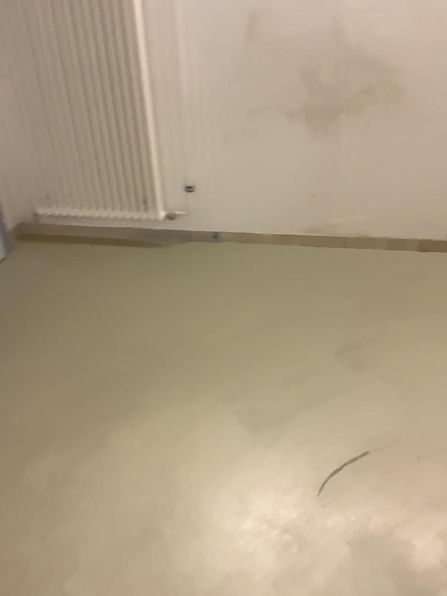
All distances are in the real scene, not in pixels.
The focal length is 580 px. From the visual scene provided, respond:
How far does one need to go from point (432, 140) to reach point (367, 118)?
33 centimetres

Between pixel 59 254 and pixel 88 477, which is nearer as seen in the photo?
pixel 88 477

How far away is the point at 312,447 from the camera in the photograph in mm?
1937

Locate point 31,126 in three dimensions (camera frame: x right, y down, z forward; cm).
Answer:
(-98, -87, 296)

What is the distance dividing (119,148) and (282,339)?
1.32 metres

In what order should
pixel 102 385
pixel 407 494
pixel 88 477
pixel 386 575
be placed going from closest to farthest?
pixel 386 575 < pixel 407 494 < pixel 88 477 < pixel 102 385

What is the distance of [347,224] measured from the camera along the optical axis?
3038 millimetres

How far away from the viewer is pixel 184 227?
3.20m

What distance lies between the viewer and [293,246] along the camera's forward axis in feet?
10.3

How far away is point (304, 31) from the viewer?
2.57 metres

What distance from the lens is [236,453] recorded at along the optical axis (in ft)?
6.35

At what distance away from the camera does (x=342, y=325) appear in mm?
2520

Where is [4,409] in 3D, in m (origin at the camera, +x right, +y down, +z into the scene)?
(-0.81, 0.41, 2.16)

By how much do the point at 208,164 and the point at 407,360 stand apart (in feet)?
4.66

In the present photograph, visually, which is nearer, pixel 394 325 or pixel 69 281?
pixel 394 325

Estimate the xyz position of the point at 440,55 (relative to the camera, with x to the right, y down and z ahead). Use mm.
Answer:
(955, -1067, 2527)

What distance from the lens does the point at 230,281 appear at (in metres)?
2.86

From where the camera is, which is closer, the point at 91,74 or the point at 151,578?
the point at 151,578

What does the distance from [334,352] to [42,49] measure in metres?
1.94

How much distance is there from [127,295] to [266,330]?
728 millimetres

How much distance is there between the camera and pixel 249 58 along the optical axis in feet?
8.76

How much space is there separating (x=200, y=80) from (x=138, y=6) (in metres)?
0.42

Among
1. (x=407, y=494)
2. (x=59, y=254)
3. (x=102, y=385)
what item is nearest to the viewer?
(x=407, y=494)
